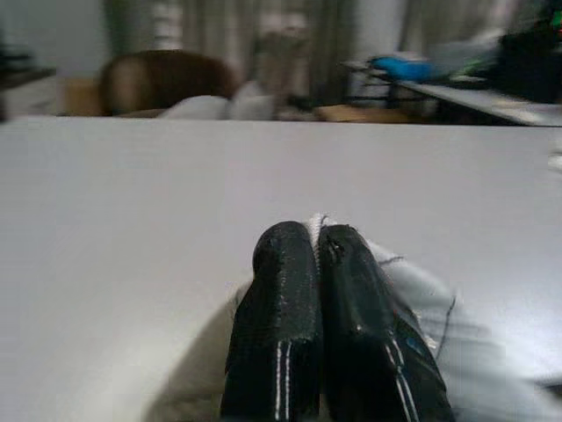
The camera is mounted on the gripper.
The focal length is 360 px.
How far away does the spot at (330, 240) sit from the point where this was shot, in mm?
87 millimeters
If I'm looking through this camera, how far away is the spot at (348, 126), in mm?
862 millimeters
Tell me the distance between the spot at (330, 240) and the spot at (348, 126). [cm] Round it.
82 centimeters
